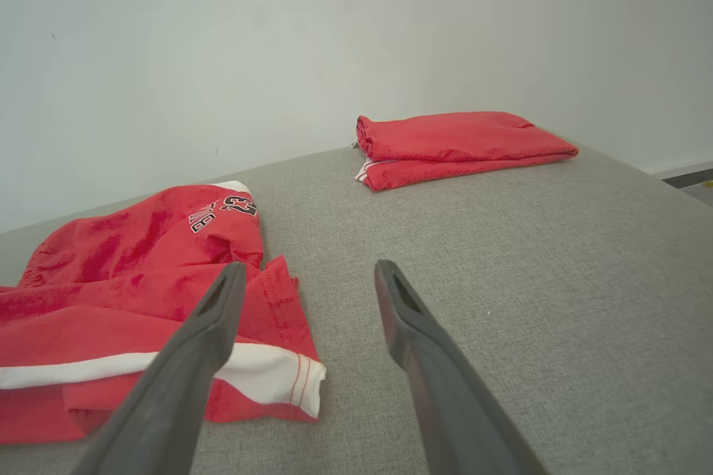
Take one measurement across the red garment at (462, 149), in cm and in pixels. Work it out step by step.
True size ≈ 21.2 cm
Edge pixels: (365, 153), (574, 145)
Apparent size = √((574 − 365)² + (153 − 145)²) = 209 px
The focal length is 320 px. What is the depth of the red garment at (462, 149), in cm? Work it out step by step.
Distance from the camera = focal length × true size ÷ apparent size = 320 × 21.2 ÷ 209 = 32.5 cm
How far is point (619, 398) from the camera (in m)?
0.15
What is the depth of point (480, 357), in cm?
18.2
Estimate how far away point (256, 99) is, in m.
0.59
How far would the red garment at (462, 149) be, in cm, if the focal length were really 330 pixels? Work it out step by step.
Distance from the camera = focal length × true size ÷ apparent size = 330 × 21.2 ÷ 209 = 33.5 cm
